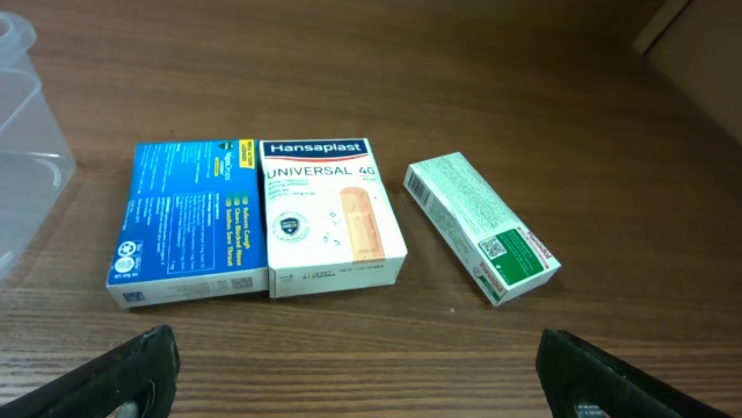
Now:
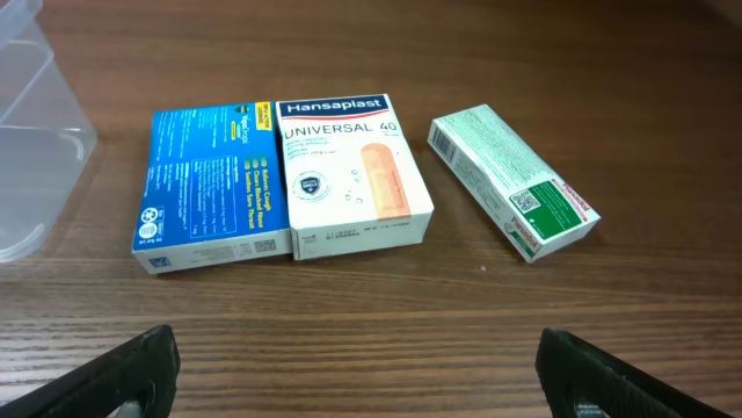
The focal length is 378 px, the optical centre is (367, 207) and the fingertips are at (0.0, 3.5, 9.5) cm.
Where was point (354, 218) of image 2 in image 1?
[330, 260]
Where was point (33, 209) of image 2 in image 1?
[6, 235]
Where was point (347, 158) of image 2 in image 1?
[326, 200]
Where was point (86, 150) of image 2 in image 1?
[63, 177]
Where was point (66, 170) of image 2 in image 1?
[40, 197]
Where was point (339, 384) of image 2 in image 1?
out of view
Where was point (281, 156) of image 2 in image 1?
[262, 195]
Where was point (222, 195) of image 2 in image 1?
[202, 232]
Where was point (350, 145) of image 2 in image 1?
[330, 188]
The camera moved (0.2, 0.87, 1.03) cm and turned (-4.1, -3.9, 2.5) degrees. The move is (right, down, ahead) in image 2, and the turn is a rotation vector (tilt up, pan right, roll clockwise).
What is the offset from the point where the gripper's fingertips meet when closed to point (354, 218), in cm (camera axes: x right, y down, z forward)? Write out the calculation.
Match in image 1: (330, 260)
Lens distortion: small
With the camera's turn undone = (330, 260) rotated by (4.1, 3.9, -2.5) degrees = (358, 233)
Parallax in y = 233 − 218 = 15 px
Pixels from centre = 233 − 207 = 26 px
Depth = (focal length × move down − pixels from centre × move ahead) / parallax = (378 × 0.87 − 26 × 1.03) / 15 = (328.86 − 26.78) / 15 = 302.08 / 15 = 20.1 cm
Right of the camera = (x − centre x) × depth / focal length = (354 − 367) × 20.1 / 378 = -0.7 cm
Down from the camera = (y − centre y) × depth / focal length = (218 − 207) × 20.1 / 378 = 0.6 cm
From the fingertips = (right, down, depth) − fingertips = (-0.7, 0.6, 20.1) − (0.0, 3.5, 9.5) = (-0.7, -2.9, 10.6) cm
Between the fingers? no
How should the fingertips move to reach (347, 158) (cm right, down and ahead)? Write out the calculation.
Match in image 1: (326, 200)
Lens distortion: small
With the camera's turn undone = (326, 200) rotated by (4.1, 3.9, -2.5) degrees = (351, 174)
Parallax in y = 174 − 158 = 16 px
Pixels from centre = 174 − 207 = -33 px
Depth = (focal length × move down − pixels from centre × move ahead) / parallax = (378 × 0.87 − (-33) × 1.03) / 16 = (328.86 − (-33.99)) / 16 = 362.85 / 16 = 22.7 cm
Right of the camera = (x − centre x) × depth / focal length = (347 − 367) × 22.7 / 378 = -1.2 cm
Down from the camera = (y − centre y) × depth / focal length = (158 − 207) × 22.7 / 378 = -2.9 cm
From the fingertips = (right, down, depth) − fingertips = (-1.2, -2.9, 22.7) − (0.0, 3.5, 9.5) = (-1.2, -6.4, 13.2) cm
Between the fingers? no
